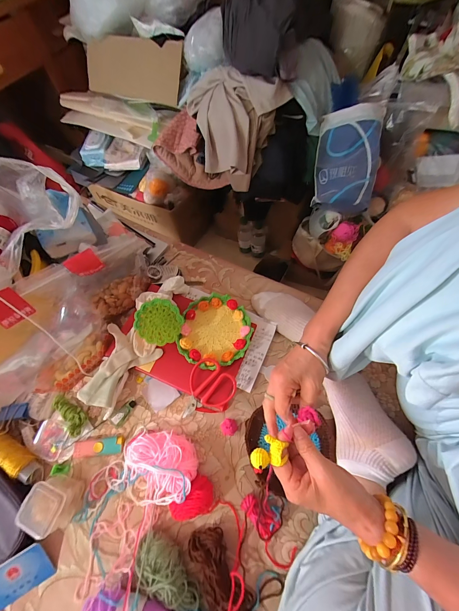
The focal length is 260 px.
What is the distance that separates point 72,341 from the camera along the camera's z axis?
52.8cm

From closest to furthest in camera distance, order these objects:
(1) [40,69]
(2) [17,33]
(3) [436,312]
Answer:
(3) [436,312], (2) [17,33], (1) [40,69]

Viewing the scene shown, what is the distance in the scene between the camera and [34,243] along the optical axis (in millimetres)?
503

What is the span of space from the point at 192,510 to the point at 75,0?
1395 mm

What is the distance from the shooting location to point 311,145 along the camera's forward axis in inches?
32.53

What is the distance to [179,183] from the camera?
3.645 ft

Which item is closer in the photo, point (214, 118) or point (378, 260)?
point (378, 260)

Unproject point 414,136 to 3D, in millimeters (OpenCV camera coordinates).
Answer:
(517, -473, 726)

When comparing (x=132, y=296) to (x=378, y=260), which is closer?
(x=378, y=260)

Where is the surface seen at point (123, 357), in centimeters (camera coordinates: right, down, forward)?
(-19.5, 9.6, 48.1)

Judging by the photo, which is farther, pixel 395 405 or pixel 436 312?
pixel 395 405

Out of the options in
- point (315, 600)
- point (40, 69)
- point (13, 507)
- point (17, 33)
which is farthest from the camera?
point (40, 69)

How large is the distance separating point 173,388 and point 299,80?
87.2 cm

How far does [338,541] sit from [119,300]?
0.524 meters

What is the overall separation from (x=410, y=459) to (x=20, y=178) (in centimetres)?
70.5

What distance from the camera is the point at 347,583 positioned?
0.298 m

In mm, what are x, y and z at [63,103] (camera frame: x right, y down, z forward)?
(-681, -829, 1067)

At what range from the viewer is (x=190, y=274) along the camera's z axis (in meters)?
0.618

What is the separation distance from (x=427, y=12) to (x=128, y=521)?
144.2cm

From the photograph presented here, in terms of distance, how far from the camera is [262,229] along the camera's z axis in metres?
1.122

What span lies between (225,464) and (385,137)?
0.943 m

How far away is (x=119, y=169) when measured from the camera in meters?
1.122

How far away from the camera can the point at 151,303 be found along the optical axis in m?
0.473
